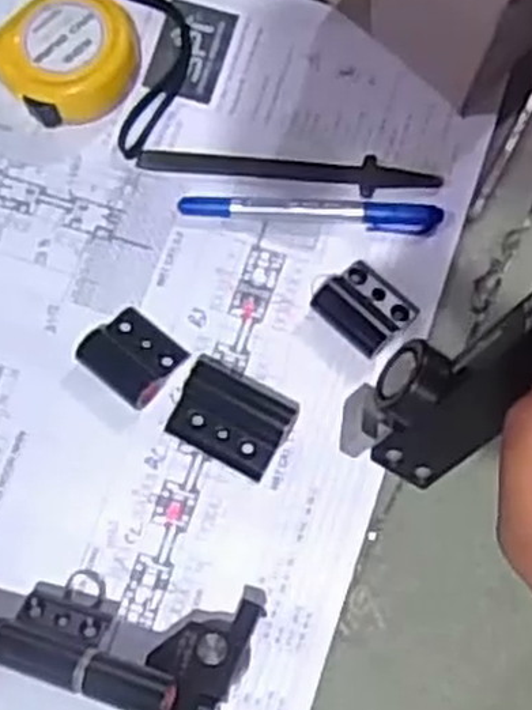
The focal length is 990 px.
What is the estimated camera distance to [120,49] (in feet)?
1.669

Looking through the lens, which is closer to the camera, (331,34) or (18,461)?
(18,461)

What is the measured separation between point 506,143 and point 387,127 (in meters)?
0.062

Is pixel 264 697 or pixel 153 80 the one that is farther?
pixel 153 80

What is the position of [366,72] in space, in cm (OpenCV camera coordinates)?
(5.2, -14.6, 53.0)

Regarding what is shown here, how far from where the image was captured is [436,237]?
50.9 cm

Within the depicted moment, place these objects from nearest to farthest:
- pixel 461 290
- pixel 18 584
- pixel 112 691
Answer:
pixel 112 691, pixel 18 584, pixel 461 290

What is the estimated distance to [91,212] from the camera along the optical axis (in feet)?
1.663

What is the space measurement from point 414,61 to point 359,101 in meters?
0.033

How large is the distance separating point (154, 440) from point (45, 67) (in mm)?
192

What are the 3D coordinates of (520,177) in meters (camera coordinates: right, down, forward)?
(0.130, -0.090, 0.522)

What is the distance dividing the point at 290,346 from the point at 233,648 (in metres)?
0.148

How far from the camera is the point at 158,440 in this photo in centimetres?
47.3

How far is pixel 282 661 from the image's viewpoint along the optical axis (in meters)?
0.444

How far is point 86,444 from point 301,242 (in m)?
0.148

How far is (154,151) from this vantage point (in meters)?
0.518

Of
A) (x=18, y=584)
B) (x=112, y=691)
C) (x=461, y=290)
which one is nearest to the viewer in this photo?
(x=112, y=691)

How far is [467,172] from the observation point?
0.519m

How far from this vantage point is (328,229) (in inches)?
20.04

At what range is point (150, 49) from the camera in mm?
534

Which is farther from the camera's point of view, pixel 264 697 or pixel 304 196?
pixel 304 196

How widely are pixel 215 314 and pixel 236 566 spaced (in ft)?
0.406

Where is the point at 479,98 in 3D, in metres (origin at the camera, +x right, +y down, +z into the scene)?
(0.110, -0.132, 0.528)
